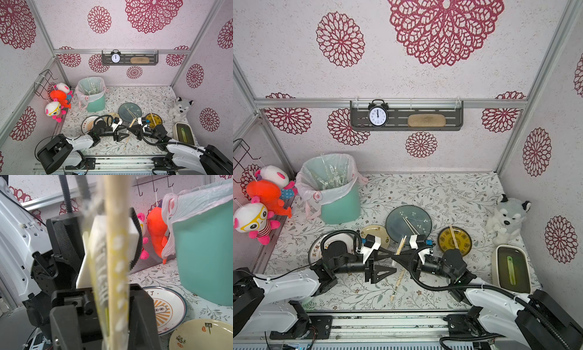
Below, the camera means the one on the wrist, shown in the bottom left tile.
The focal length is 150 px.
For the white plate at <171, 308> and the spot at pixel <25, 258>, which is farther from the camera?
white plate at <171, 308>
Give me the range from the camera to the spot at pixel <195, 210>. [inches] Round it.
13
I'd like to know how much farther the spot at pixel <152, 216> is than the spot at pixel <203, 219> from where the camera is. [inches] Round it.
13
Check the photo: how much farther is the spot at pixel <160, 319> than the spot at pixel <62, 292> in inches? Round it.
9
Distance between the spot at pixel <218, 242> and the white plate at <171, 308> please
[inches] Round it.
7
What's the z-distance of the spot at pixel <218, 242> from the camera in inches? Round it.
13
